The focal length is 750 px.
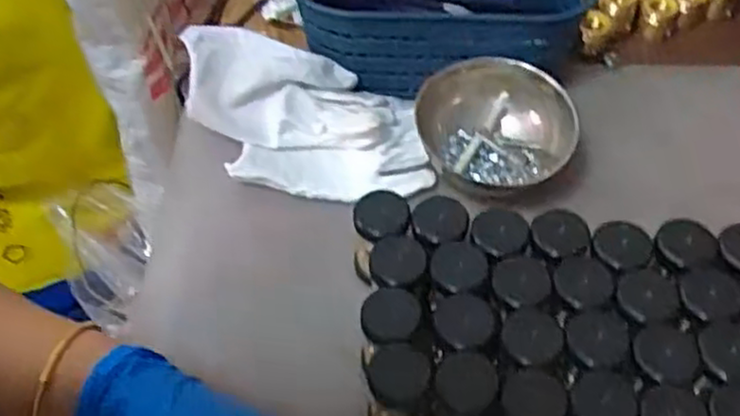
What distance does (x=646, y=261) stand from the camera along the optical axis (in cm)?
43.9

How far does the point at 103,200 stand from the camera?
3.053 ft

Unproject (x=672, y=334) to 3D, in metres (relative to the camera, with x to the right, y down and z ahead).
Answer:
(0.165, 0.069, 0.412)

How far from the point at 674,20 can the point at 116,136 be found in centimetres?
63.6

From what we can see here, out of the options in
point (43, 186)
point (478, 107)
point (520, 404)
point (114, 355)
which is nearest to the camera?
point (114, 355)

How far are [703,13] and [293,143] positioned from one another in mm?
373

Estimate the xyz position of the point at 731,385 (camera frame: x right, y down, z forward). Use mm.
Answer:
(190, 93, 396)

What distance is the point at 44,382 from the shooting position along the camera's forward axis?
33.7cm

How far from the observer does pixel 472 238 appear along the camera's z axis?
1.486 feet

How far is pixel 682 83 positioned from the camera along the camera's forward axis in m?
0.60

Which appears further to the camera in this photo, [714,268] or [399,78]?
[399,78]

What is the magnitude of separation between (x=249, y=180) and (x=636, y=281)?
0.885ft

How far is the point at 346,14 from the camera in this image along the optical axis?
53.7 centimetres

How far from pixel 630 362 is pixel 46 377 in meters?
0.29

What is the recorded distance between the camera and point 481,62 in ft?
1.82

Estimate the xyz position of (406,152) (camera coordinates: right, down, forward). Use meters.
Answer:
(0.027, -0.041, 0.557)

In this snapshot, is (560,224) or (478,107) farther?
(478,107)

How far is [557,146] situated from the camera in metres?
0.54

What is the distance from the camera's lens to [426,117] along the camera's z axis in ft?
1.67

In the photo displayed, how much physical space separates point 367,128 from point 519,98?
0.11 meters

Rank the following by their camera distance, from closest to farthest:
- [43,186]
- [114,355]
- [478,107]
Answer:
[114,355]
[478,107]
[43,186]

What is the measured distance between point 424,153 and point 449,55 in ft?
0.24
